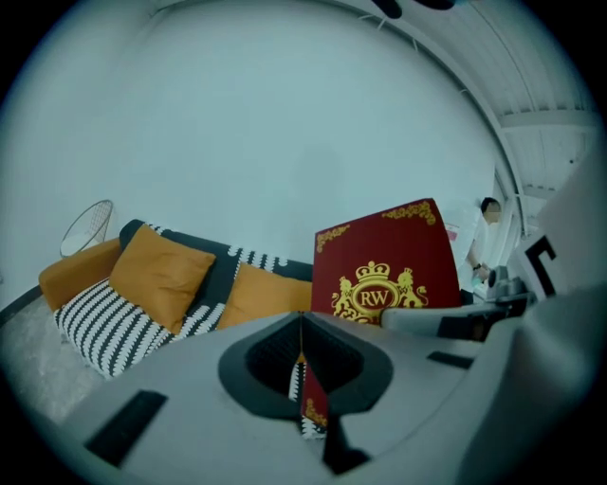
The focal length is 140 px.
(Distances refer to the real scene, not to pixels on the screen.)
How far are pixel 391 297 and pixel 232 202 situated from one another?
2.306 ft

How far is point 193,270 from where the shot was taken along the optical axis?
496 mm

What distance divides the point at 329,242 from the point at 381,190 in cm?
67.9

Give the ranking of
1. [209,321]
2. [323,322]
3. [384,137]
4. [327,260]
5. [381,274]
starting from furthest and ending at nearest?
[384,137] → [209,321] → [327,260] → [381,274] → [323,322]

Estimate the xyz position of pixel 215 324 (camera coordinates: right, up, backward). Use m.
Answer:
(-0.380, -0.356, -0.509)

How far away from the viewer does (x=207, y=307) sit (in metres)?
0.579

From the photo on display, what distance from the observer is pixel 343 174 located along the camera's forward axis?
0.652 metres

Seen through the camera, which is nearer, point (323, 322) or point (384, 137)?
point (323, 322)

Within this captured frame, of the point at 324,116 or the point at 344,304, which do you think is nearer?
the point at 344,304

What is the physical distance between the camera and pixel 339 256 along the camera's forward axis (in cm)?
19.4

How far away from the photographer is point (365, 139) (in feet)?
1.990

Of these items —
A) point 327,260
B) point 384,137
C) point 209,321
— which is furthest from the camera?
point 384,137

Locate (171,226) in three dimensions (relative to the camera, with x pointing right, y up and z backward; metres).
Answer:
(-0.724, 0.084, -0.612)

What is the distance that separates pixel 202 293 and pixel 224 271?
18.9cm

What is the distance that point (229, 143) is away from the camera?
0.545m

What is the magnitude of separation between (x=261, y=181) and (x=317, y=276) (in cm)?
57.3

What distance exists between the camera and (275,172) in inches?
24.23

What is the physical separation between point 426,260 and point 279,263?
63.2 cm

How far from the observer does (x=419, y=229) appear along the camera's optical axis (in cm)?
13.6

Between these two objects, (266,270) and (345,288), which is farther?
(266,270)

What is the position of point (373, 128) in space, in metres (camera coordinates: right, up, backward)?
(0.361, 0.597, -0.586)

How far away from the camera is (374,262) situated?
16.0 cm

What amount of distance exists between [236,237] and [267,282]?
292 mm
